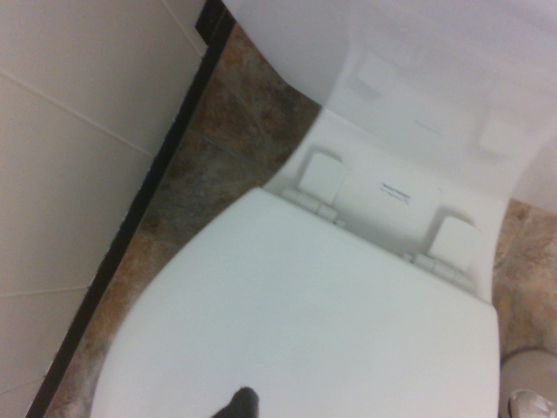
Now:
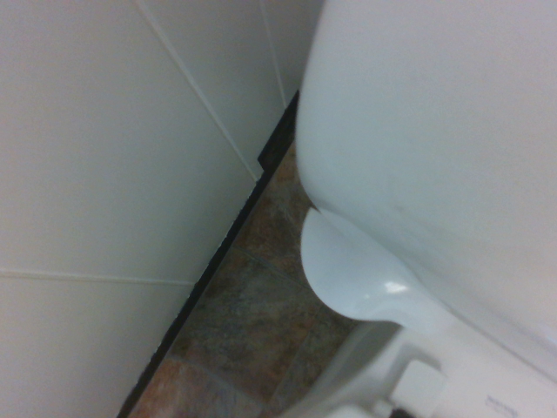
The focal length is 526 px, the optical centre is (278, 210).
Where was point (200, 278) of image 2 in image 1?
[159, 153]
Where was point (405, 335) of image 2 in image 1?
[310, 138]
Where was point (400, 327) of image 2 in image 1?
[307, 132]
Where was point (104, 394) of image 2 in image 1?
[73, 247]
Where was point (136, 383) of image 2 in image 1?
[108, 251]
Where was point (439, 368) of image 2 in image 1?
[339, 160]
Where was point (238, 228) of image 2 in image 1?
[193, 109]
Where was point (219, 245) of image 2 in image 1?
[174, 121]
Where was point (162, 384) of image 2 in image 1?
[135, 259]
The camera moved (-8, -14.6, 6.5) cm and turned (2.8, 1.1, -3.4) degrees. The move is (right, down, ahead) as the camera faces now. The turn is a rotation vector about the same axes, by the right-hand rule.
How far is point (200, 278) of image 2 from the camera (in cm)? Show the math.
Match in image 1: (159, 153)
Lens distortion: small
Without the rotation = (159, 153) rotated by (-2.8, -1.1, 3.4) degrees = (152, 171)
Shift in y = 171 - 278 = -107 px
Pixels from centre = 171 - 210 = -39 px
Depth = (focal length · move down - pixels from centre · move ahead) / shift = (526 · (-14.6) - (-39) · 6.5) / (-107) = (-7679.6 - (-253.5)) / (-107) = -7426.1 / (-107) = 69.4 cm
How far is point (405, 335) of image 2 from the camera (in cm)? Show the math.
Match in image 1: (310, 138)
Lens distortion: small
Without the rotation = (310, 138) rotated by (-2.8, -1.1, 3.4) degrees = (303, 166)
Shift in y = 166 - 335 = -169 px
Pixels from centre = 166 - 210 = -44 px
Depth = (focal length · move down - pixels from centre · move ahead) / shift = (526 · (-14.6) - (-44) · 6.5) / (-169) = (-7679.6 - (-286)) / (-169) = -7393.6 / (-169) = 43.7 cm
